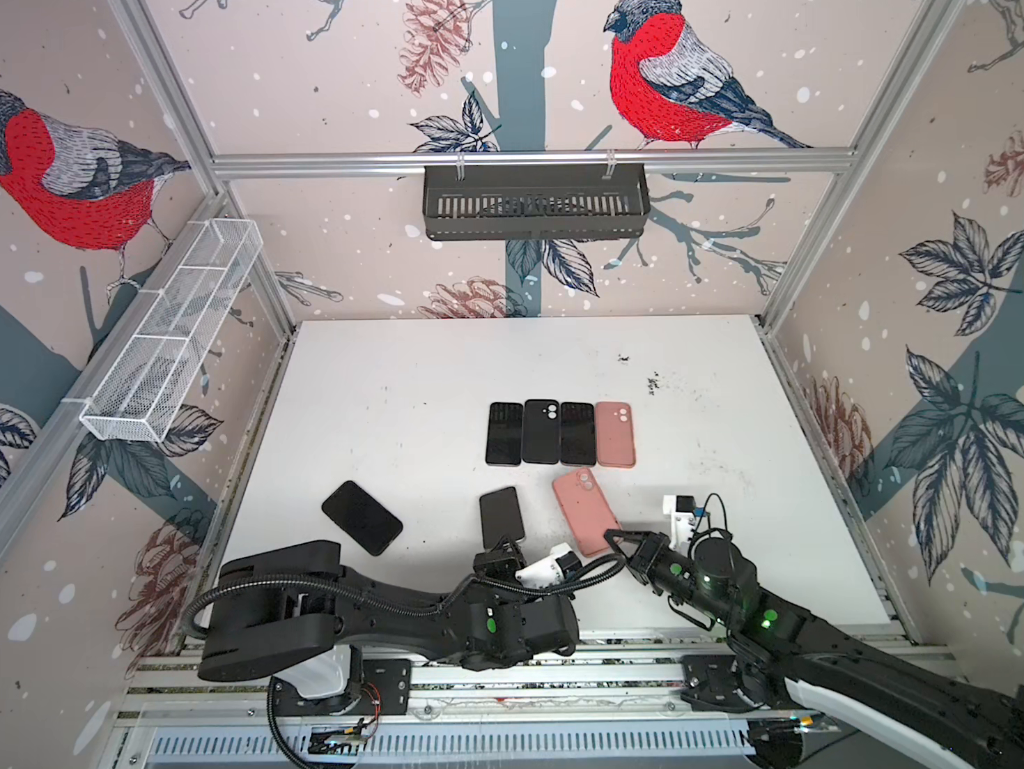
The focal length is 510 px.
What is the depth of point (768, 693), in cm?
65.1
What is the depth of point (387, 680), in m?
0.748
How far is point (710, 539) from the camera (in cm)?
65.7
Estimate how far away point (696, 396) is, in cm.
111.0
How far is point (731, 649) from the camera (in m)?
0.631
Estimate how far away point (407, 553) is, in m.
0.891
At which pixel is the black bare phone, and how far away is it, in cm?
(577, 419), 106.4 cm
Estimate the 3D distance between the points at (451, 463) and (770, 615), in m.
0.582
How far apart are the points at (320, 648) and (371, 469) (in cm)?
58.4
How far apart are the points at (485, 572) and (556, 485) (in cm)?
22.7
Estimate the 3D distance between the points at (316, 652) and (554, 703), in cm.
45.5
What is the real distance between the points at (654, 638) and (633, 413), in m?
0.428
